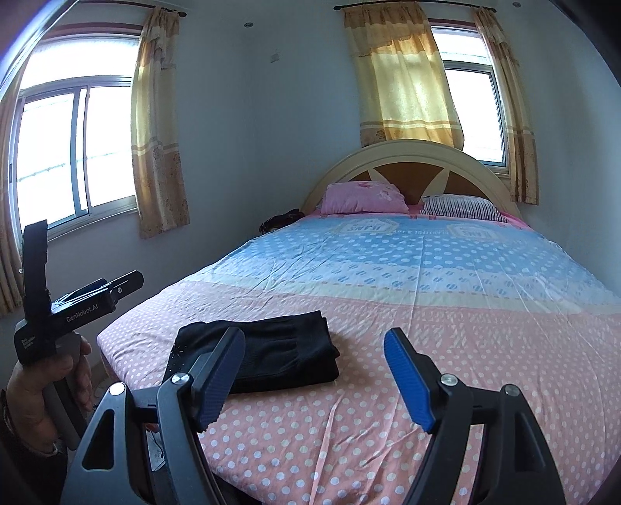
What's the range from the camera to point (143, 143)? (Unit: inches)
42.5

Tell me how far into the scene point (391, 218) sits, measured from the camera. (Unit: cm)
132.0

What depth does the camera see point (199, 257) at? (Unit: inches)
66.3

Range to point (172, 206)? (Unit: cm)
133.5

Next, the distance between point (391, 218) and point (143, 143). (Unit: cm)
163.9

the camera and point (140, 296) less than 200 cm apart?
Yes.

